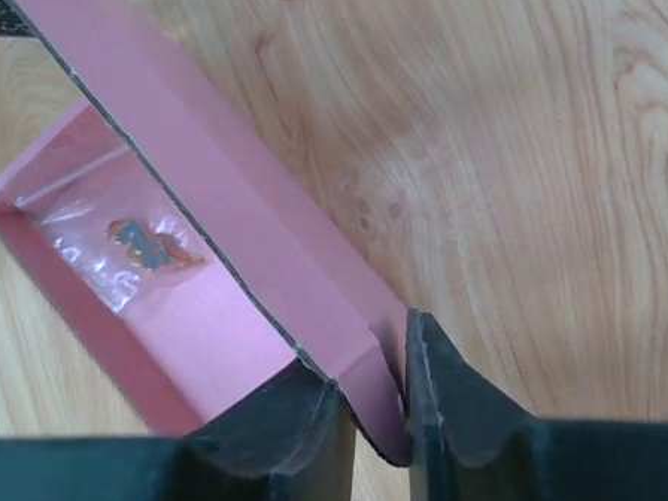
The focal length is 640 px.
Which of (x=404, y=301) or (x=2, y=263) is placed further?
(x=2, y=263)

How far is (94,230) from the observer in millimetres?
238

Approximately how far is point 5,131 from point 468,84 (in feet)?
0.575

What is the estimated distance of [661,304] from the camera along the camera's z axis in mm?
203

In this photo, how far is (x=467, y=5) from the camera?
0.720ft

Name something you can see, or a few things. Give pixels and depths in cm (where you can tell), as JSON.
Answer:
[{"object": "small clear bag", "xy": [134, 242]}, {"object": "open tray", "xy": [188, 331], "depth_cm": 23.2}]

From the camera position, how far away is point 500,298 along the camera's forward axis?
0.213 m

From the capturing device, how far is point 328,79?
0.749ft

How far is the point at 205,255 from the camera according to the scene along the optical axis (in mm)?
230

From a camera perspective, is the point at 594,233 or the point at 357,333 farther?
the point at 594,233

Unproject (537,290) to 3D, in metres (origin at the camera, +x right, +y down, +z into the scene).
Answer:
(0.069, 0.013, 0.211)

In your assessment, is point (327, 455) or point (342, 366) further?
point (342, 366)

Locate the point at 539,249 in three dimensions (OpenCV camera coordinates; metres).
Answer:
(0.069, 0.000, 0.211)

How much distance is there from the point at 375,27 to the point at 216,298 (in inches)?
4.37

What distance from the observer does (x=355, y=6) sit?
227 millimetres

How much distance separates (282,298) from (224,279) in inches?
4.88

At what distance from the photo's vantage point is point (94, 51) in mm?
119

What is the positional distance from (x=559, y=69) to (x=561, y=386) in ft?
0.352
